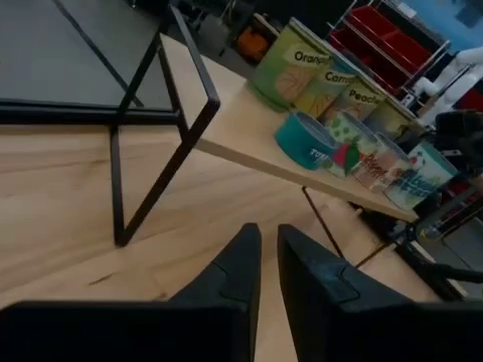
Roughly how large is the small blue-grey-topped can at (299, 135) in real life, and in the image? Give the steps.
Physical size ≈ 6.0 cm
Edges: (283, 121), (326, 158)
Apparent size = √((326 - 283)² + (158 - 121)²) = 57 px
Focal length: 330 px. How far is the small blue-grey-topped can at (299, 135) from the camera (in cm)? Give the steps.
Depth = focal length · physical size / apparent size = 330 · 6.0 / 57 = 34.7 cm
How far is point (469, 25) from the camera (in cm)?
322.8
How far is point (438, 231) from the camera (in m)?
3.272
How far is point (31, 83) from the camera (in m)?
1.731
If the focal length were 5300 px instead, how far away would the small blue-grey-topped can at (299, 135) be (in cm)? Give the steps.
Depth = focal length · physical size / apparent size = 5300 · 6.0 / 57 = 557.9 cm
